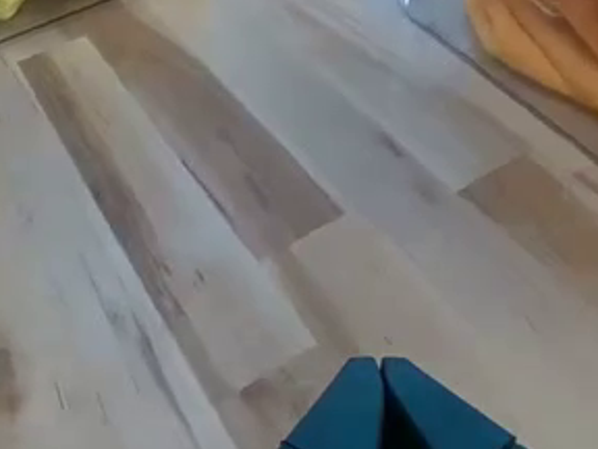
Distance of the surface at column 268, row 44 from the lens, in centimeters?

around 39.2 cm

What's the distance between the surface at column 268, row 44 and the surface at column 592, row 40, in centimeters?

around 17.5 cm

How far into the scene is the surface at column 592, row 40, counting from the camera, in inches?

around 11.7 in

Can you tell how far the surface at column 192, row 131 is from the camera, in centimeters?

around 34.5 cm

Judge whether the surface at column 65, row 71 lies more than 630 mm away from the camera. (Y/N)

N

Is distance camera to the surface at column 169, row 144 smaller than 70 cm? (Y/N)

Y

